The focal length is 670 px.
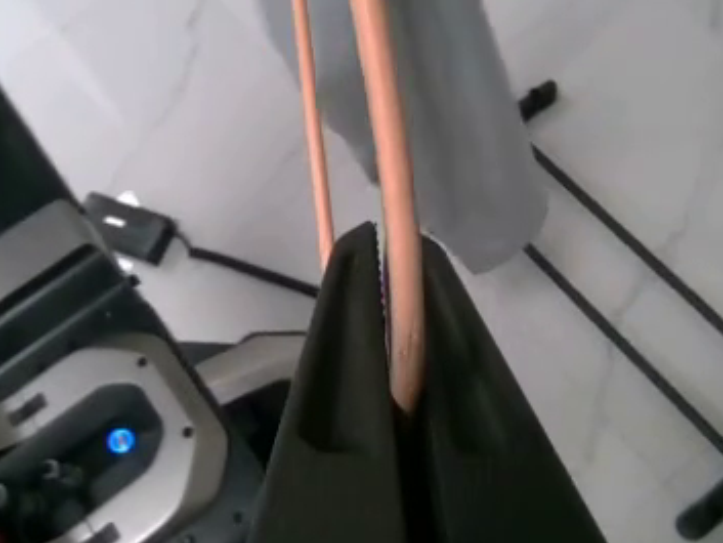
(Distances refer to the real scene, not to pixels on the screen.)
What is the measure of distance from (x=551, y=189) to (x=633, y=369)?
35.7 centimetres

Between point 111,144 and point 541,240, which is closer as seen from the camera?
point 541,240

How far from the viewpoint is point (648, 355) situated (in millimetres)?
1116

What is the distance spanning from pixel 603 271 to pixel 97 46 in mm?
1282

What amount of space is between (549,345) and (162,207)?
819mm

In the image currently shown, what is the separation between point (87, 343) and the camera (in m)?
0.459

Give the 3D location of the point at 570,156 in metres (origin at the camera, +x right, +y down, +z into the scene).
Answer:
(0.395, -0.219, 1.273)

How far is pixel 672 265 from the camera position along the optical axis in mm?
1164

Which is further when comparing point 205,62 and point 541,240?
point 205,62

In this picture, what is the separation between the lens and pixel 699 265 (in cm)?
115.6

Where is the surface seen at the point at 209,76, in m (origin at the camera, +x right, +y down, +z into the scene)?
(-0.354, -0.453, 1.511)

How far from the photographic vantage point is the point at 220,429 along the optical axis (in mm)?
420

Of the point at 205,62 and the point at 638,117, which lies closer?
the point at 638,117

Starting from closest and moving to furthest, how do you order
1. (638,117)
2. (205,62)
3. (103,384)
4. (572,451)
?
(103,384) → (572,451) → (638,117) → (205,62)

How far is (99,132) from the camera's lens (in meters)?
1.480

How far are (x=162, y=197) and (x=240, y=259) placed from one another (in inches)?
9.54

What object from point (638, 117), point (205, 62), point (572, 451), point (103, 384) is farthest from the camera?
point (205, 62)

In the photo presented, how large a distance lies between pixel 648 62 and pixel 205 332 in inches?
39.86

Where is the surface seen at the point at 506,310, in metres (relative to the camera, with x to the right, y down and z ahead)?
(0.255, 0.068, 1.184)

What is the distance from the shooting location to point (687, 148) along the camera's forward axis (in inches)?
48.73

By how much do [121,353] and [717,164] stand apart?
3.758ft

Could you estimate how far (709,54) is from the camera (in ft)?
4.261

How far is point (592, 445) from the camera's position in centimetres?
108.1
